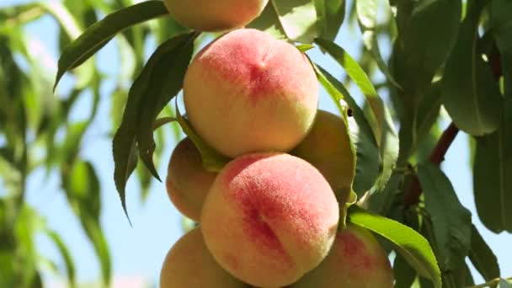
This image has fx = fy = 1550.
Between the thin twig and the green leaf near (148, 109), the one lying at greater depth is the thin twig.
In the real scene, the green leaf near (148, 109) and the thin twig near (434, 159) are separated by 22.4 centimetres, point to point.
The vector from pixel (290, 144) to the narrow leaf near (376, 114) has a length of 8.4 centimetres.
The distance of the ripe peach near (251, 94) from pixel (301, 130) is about 3.3 centimetres.
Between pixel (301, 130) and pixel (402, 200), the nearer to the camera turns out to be pixel (301, 130).
